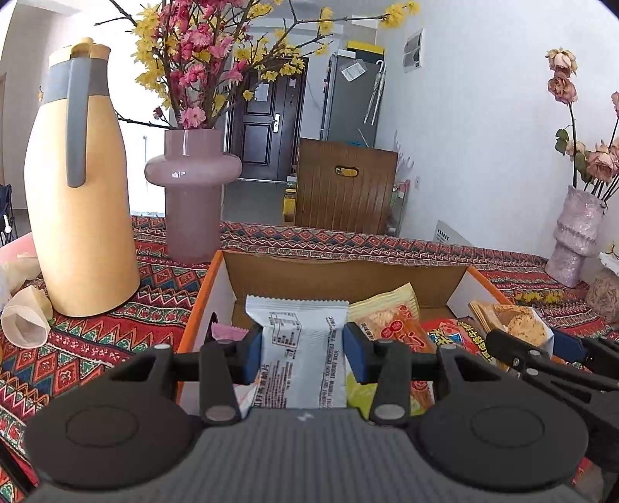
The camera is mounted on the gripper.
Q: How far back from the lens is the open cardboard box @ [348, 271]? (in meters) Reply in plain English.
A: Around 0.332 m.
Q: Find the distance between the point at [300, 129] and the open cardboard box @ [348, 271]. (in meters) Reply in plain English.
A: Straight line: 4.433 m.
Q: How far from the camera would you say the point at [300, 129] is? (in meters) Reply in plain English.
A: 4.259 m.
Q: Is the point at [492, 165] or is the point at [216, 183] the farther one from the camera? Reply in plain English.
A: It would be the point at [492, 165].
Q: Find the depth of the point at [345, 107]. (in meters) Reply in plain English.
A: Around 2.633 m.
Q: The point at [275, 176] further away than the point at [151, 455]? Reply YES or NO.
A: YES
